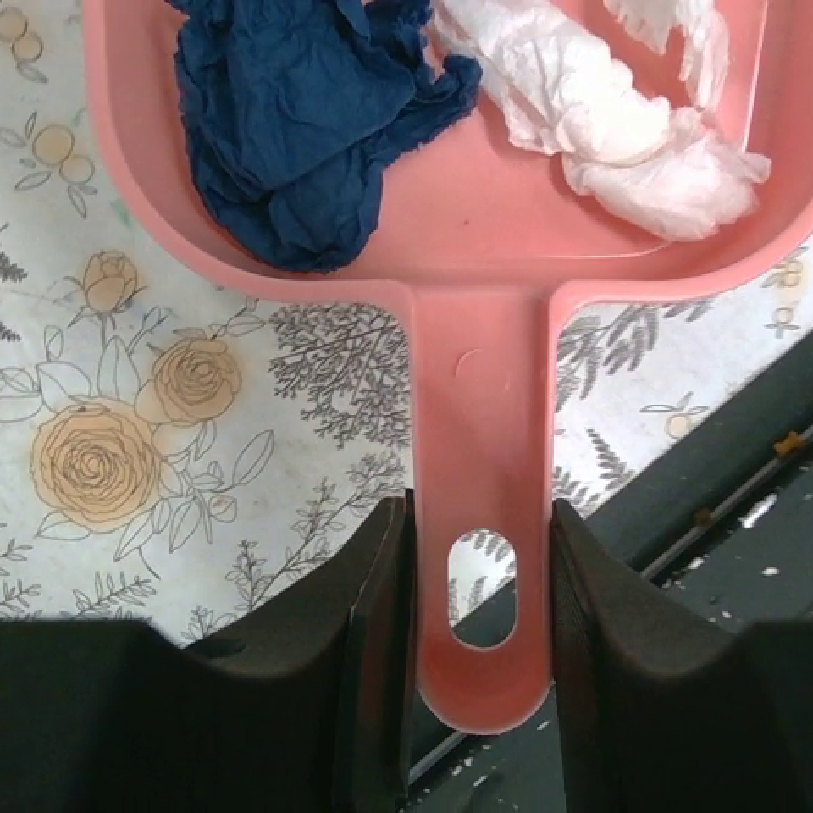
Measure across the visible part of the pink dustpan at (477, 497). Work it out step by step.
True span ≈ 12.6 cm
Opposite edges: (477, 112), (477, 732)
Span in the image = 732 - 112 = 620 px
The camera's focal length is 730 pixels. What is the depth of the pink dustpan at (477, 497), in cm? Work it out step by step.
Depth = focal length · true span / span in the image = 730 · 12.6 / 620 = 14.8 cm
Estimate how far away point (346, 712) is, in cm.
6.6
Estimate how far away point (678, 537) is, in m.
0.252
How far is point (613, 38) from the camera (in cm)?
15.3
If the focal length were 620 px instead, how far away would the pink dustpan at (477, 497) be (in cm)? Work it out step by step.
Depth = focal length · true span / span in the image = 620 · 12.6 / 620 = 12.6 cm
